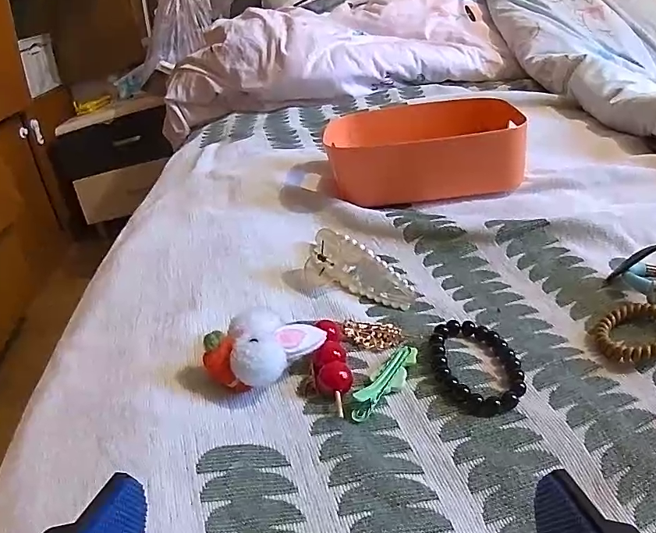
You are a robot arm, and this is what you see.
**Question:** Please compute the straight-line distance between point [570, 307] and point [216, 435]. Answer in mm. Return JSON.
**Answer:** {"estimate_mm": 241}

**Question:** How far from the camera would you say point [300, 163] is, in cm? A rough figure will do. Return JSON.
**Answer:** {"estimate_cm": 58}

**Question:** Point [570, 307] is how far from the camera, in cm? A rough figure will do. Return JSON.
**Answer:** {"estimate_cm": 30}

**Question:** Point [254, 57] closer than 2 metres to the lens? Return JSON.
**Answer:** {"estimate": true}

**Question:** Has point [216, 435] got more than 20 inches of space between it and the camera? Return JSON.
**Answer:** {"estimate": false}

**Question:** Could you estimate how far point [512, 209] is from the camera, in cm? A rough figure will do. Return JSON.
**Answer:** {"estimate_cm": 41}

